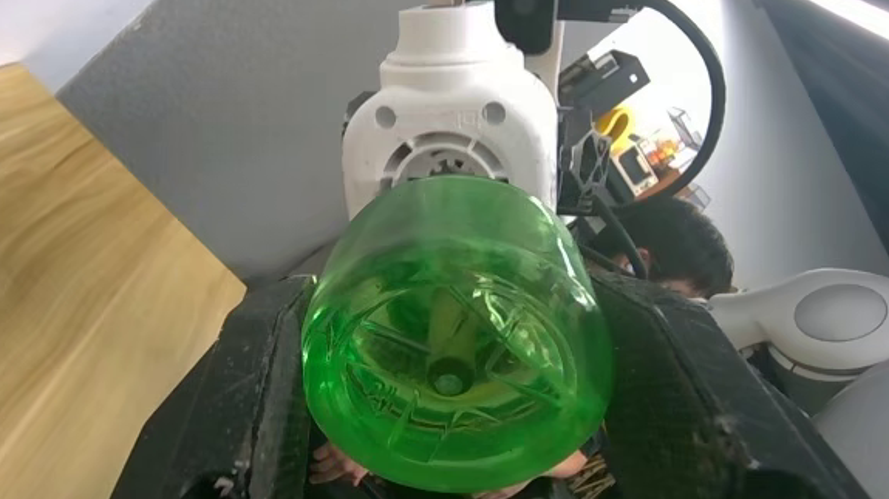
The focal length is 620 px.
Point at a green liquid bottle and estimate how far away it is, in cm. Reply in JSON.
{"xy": [459, 368], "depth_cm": 8.5}
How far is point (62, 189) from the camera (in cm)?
47.8
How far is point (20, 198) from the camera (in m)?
0.43
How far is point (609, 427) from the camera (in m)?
0.08
